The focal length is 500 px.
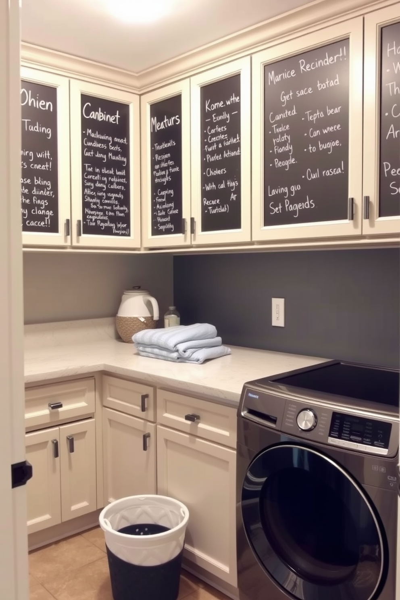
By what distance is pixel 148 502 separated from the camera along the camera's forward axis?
2006mm

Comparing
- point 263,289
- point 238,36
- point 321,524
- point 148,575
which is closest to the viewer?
point 321,524

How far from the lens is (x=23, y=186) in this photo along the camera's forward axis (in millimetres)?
2219

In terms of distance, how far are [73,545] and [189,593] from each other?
619 mm

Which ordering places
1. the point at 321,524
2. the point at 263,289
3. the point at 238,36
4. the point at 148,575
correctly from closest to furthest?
the point at 321,524
the point at 148,575
the point at 238,36
the point at 263,289

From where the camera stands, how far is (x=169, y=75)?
93.2 inches

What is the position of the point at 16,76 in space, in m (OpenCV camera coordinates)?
(-0.33, -0.40, 0.90)

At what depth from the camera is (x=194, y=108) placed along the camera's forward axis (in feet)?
7.47

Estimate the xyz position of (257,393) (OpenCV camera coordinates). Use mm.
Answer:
(187, 304, 1640)

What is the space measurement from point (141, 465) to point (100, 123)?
1.59 m

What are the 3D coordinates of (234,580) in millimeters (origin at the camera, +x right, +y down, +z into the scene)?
(122, 991, 1782)

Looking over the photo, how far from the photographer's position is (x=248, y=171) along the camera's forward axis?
2.07 m

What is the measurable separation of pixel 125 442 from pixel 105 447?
160 millimetres

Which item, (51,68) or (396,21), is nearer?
(396,21)

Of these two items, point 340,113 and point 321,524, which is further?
point 340,113

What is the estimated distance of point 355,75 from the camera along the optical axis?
1720mm

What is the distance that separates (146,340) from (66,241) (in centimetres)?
59

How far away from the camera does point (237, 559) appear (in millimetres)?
1696

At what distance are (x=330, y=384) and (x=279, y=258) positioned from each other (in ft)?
2.34

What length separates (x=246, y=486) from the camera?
1.64m

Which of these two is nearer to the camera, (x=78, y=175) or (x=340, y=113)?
(x=340, y=113)

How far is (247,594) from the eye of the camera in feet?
5.45

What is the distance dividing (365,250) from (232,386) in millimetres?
802
